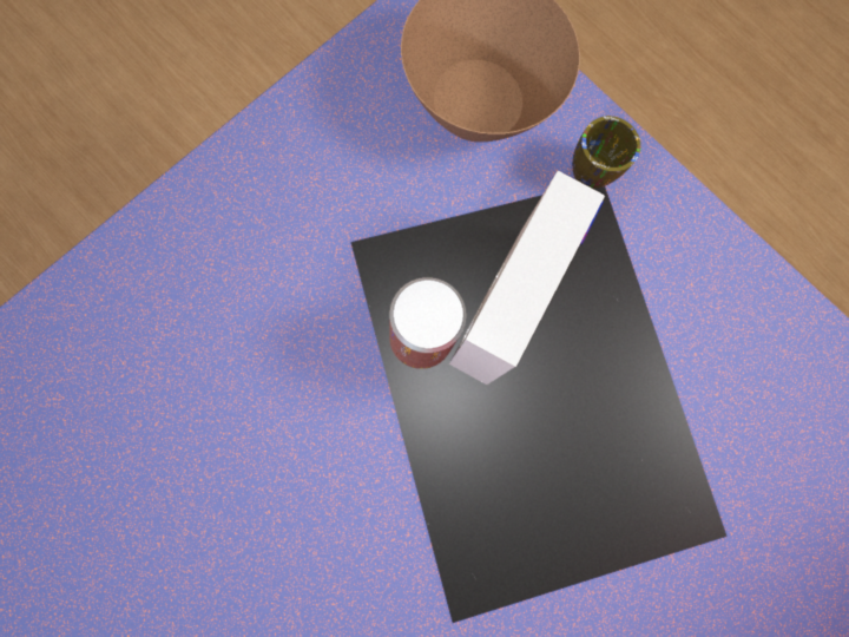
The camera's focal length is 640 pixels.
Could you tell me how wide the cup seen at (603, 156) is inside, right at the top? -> 5.2 cm.
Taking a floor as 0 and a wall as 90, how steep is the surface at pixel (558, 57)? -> 69 degrees.
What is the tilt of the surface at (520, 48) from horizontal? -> 65 degrees.
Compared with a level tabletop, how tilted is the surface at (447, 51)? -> 64 degrees.
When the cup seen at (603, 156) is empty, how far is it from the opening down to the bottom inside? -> 6.5 cm.
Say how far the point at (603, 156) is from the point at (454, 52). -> 20.2 cm.
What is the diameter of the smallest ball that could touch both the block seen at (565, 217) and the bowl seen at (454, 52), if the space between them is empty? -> 7.0 cm.
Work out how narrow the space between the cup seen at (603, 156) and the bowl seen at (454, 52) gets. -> 3.6 cm.
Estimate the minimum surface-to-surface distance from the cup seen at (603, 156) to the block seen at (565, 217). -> 6.9 cm.
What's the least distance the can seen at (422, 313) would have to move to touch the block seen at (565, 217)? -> 0.5 cm.
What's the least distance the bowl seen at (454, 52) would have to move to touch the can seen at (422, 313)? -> 15.7 cm.
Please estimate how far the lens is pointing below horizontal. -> 78 degrees.
